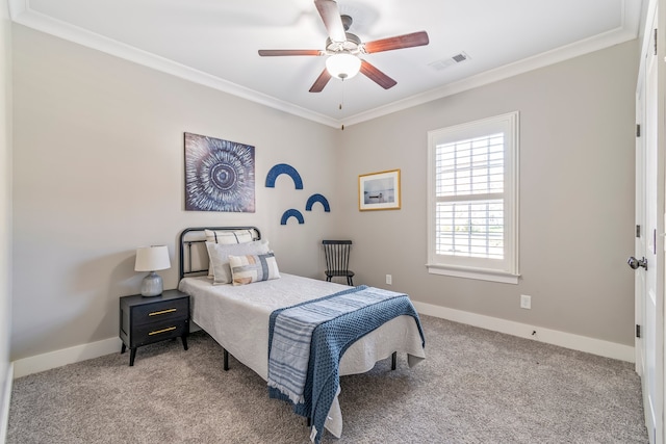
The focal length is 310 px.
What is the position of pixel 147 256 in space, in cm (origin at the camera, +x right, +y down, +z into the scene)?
(-158, 29, 264)

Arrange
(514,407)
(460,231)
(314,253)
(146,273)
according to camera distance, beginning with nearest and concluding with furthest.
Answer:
(514,407), (146,273), (460,231), (314,253)

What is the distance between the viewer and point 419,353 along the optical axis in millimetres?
2289

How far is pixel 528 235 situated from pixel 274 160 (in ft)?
9.79

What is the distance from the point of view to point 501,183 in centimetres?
319

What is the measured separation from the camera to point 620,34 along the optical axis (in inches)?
99.1

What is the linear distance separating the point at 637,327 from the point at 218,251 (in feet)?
11.7

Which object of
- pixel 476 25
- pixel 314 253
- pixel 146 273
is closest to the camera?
pixel 476 25

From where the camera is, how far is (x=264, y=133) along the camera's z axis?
388 cm

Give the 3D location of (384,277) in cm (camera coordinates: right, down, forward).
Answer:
(71, 76, 424)

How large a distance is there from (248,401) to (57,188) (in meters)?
2.23

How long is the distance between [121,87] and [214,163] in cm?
103

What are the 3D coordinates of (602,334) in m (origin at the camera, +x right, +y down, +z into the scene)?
(2.31, 0.97, 2.66)

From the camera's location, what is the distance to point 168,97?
10.0 feet

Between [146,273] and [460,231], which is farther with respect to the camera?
[460,231]

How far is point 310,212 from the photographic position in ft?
14.5

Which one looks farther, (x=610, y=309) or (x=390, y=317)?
(x=610, y=309)

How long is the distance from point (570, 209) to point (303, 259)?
3048 mm

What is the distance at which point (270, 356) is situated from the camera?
6.23 feet

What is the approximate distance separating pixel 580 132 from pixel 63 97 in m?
4.37

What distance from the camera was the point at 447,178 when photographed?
3.59m

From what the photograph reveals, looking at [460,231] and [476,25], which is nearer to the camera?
[476,25]

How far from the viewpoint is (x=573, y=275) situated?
2.80m
